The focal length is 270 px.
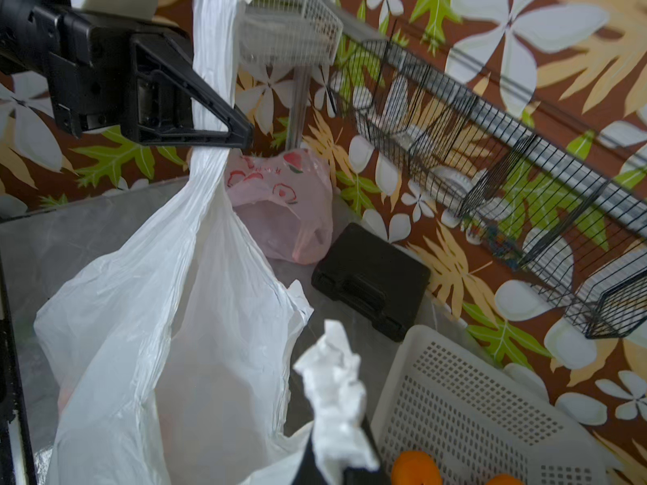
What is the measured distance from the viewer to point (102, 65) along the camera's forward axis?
15.9 centimetres

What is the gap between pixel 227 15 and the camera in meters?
0.159

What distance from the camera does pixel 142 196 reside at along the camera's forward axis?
0.685m

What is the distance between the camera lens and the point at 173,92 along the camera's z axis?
7.63 inches

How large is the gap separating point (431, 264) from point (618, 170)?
378mm

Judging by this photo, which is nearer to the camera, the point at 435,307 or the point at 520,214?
the point at 520,214

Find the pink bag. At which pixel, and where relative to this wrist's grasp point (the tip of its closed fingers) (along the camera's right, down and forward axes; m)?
(283, 201), offset (-0.089, -0.132, 0.483)

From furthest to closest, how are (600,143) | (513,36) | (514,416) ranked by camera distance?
(514,416) > (513,36) > (600,143)

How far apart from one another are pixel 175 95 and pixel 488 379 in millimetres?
583

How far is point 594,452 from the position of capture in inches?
16.23

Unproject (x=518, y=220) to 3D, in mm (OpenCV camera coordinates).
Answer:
(360, -38, 482)

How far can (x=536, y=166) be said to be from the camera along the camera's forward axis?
0.433m

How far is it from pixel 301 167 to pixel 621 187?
0.555 m

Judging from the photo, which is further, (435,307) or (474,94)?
(435,307)

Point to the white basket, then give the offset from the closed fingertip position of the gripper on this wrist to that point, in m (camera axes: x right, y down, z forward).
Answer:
(476, 412), offset (0.286, 0.252, 0.409)

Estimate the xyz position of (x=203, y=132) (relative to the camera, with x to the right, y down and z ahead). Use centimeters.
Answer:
(-8.5, -7.3, 19.9)

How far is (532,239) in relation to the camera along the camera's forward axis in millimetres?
475

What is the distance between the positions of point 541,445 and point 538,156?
47.4cm

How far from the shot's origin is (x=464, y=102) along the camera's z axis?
461mm
